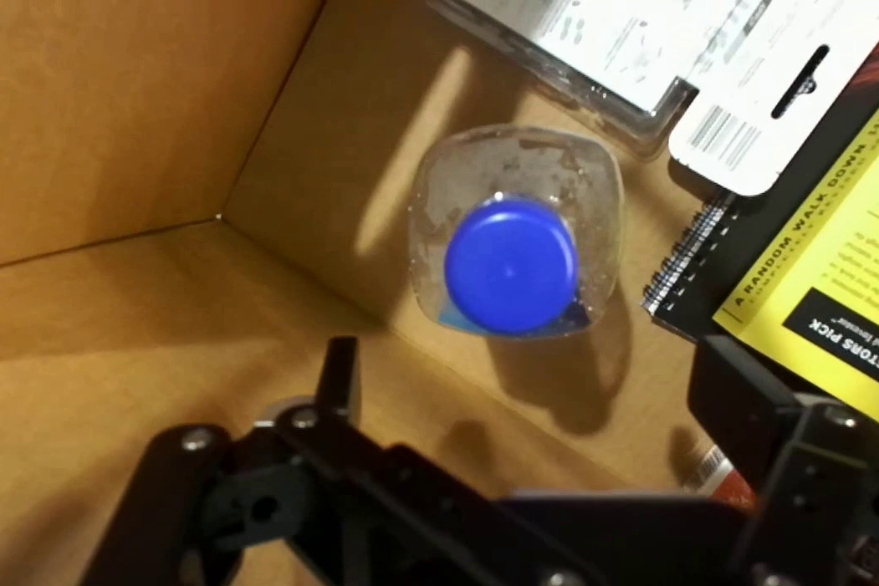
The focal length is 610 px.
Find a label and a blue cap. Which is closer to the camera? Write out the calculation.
Label: pixel (781, 59), depth ≈ 25.1 cm
Blue cap: pixel (509, 253), depth ≈ 13.7 cm
Compare the depths: 13.7 < 25.1
Closer: blue cap
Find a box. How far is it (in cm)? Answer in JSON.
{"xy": [149, 155], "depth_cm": 23.6}
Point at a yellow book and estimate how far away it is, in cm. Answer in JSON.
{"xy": [833, 306], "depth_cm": 25.7}
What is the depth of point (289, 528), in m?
0.12
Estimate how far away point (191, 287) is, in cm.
24.2
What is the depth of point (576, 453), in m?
0.31
